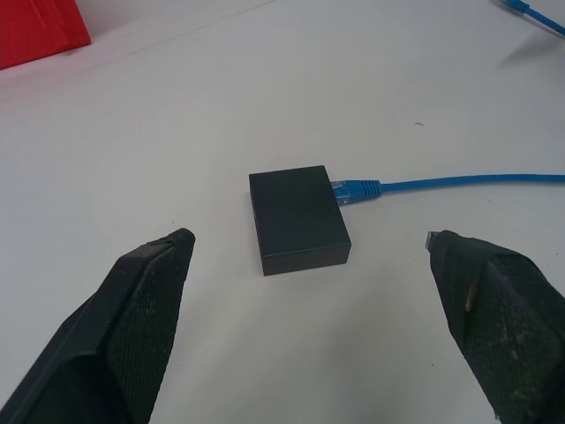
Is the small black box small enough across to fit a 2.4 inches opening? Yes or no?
yes
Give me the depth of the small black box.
The small black box sits about 6.7 inches away.
